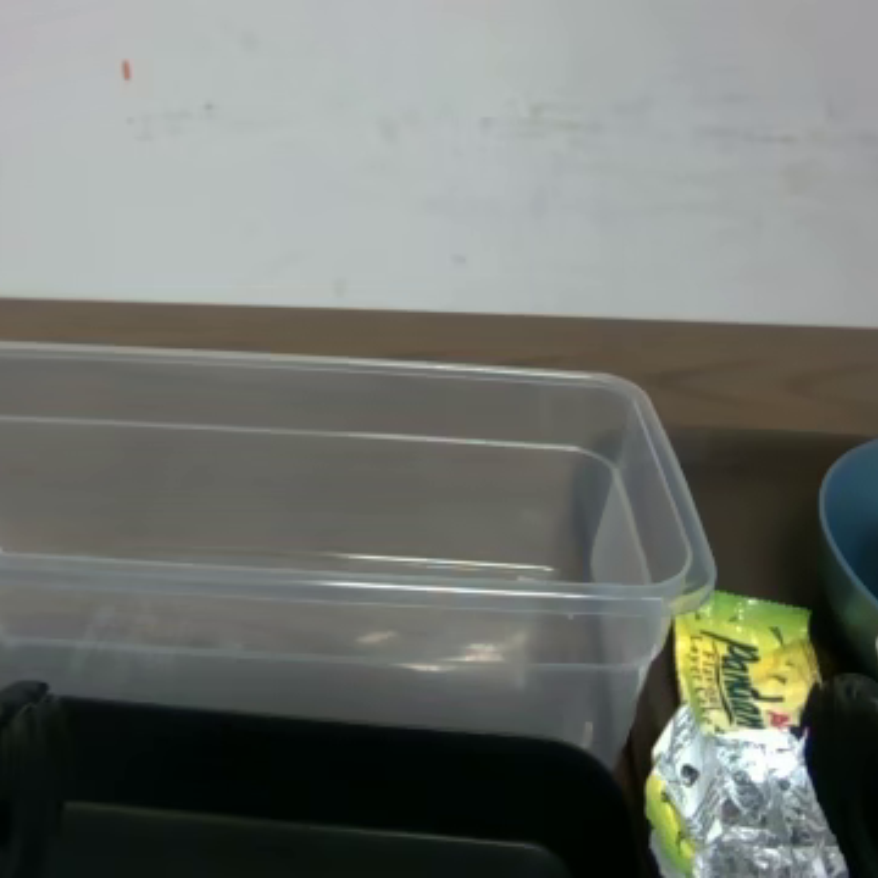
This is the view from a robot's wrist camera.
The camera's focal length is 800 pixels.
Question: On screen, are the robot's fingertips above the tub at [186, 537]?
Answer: No.

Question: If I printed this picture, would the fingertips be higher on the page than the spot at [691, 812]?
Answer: Yes.

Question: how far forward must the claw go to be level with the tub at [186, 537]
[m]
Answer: Looks like 0.235 m.

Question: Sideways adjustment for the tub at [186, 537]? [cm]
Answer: Maybe 11.3 cm to the left.

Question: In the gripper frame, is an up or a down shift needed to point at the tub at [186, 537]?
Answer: You'd move down.

